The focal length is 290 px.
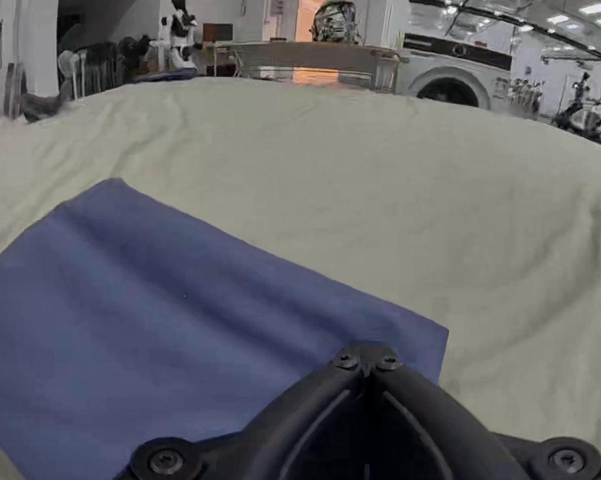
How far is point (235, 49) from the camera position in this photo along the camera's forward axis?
137.7 centimetres

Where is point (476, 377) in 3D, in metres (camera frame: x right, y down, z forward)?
(0.080, 0.069, 0.110)

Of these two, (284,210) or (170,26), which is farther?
(170,26)

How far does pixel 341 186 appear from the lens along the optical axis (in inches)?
10.41

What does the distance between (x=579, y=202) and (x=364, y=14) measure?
657.6 cm

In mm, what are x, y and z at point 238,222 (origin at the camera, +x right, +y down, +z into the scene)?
(-48, -13, 221)

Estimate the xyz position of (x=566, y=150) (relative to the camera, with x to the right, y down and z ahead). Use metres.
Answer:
(0.580, -0.196, 0.425)

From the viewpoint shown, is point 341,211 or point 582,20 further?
point 582,20

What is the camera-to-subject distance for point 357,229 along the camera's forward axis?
21.1 centimetres

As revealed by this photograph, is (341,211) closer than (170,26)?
Yes

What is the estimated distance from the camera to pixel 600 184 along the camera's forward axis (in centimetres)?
28.0

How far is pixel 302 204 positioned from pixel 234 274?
8.5cm

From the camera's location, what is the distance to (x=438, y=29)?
560.6cm

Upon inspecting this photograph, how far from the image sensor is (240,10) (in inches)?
193.17

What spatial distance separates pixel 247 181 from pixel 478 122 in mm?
563

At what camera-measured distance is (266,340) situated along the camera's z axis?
0.174 meters

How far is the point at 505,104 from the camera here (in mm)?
1094

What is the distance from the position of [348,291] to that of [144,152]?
1.048 feet

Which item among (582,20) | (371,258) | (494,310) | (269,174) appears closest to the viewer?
(494,310)

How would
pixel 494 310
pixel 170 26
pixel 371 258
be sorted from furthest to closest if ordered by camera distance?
pixel 170 26 > pixel 371 258 > pixel 494 310

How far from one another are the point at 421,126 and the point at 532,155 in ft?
0.684

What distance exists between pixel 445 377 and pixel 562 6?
926.7cm

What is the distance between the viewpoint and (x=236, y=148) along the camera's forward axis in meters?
0.340
